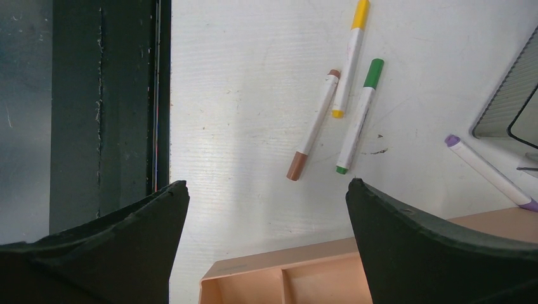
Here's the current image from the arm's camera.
Sliding the brown marker at <333, 76> straight sideways in the image until it meets the purple marker at <471, 158>, which direction would it travel: right or left?
A) right
B) left
=> A) right
If I flick the purple marker at <471, 158> sideways toward whichever left-or-right border of the image is closest, does it go right or left?
A) left
B) right
=> B) right
A horizontal line sweeps down the photo from the top edge. Which of the brown marker at <333, 76> or the purple marker at <471, 158> does it touch first?
A) the brown marker
B) the purple marker
=> A) the brown marker
